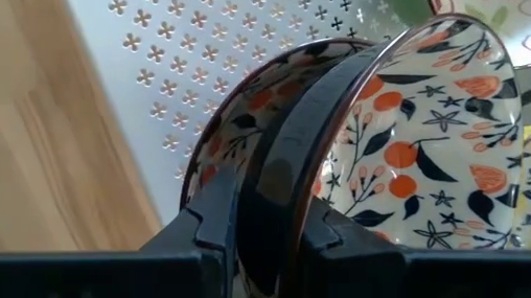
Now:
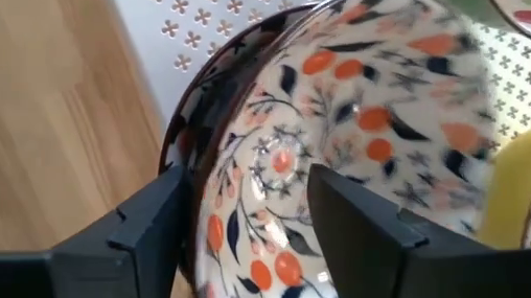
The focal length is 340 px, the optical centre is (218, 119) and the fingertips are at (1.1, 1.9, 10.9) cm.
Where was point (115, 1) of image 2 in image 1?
[70, 12]
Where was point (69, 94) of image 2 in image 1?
[22, 102]
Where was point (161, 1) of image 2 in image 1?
[123, 15]
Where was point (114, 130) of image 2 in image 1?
[70, 135]
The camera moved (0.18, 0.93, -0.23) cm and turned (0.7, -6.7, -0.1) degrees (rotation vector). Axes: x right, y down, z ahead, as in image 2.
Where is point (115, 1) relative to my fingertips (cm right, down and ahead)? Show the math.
Match in image 1: (70, 12)
Lens distortion: small
Without the rotation = (70, 12) rotated by (-0.7, 6.7, 0.1) degrees = (116, 21)
Disparity in y = 21 - 1 = 20 px
Pixels from centre = 21 - 119 = -98 px
Depth = (focal length * move down - pixels from centre * move ahead) / disparity = (340 * 0.93 - (-98) * (-0.23)) / 20 = (316.2 - 22.54) / 20 = 293.66 / 20 = 14.7 cm
Right of the camera = (x - centre x) * depth / focal length = (115 - 218) * 14.7 / 340 = -4.5 cm
Down from the camera = (y - centre y) * depth / focal length = (1 - 119) * 14.7 / 340 = -5.1 cm
Offset = (right, down, depth) - fingertips = (-4.5, -5.1, 14.7) - (1.1, 1.9, 10.9) = (-5.6, -7.0, 3.8) cm
Between the fingers? no
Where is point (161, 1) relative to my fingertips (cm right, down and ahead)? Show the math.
Match in image 1: (123, 15)
Lens distortion: small
Without the rotation = (123, 15) rotated by (-0.7, 6.7, 0.1) degrees = (165, 22)
Disparity in y = 22 - 1 = 21 px
Pixels from centre = 22 - 119 = -97 px
Depth = (focal length * move down - pixels from centre * move ahead) / disparity = (340 * 0.93 - (-97) * (-0.23)) / 21 = (316.2 - 22.31) / 21 = 293.89 / 21 = 14.0 cm
Right of the camera = (x - centre x) * depth / focal length = (161 - 218) * 14.0 / 340 = -2.3 cm
Down from the camera = (y - centre y) * depth / focal length = (1 - 119) * 14.0 / 340 = -4.9 cm
Offset = (right, down, depth) - fingertips = (-2.3, -4.9, 14.0) - (1.1, 1.9, 10.9) = (-3.4, -6.8, 3.1) cm
Between the fingers? no
